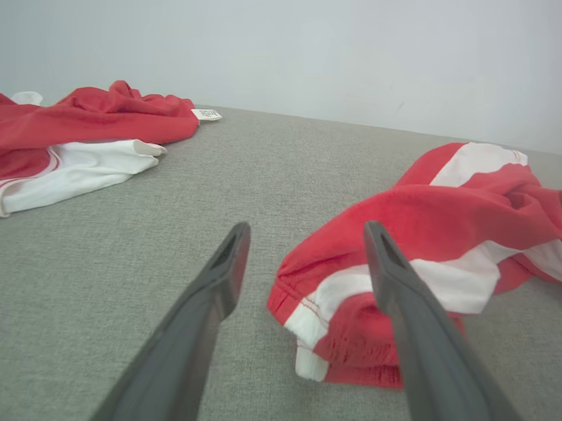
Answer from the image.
- What's the depth of the spot at (194, 153) in this frame? (Unit: inches) Just the number.
= 12.2
- Compute the depth of the spot at (427, 254) in camera coordinates. (Unit: inches) Just the number.
= 5.7
- what is distance of the spot at (136, 298) to the camera
(Unit: inches) Just the number.
= 7.2
- Guess how far the spot at (119, 257) is from the lens. (Unit: inches) Just the number.
= 8.0
- Looking at this photo, what's the depth of the spot at (139, 122)? (Unit: inches) Just the number.
= 11.6
- depth of the spot at (267, 359)
(Unit: inches) Just the number.
= 6.3
- What's the distance to the spot at (40, 325) from the camera position? (Unit: inches) Just the number.
= 6.6
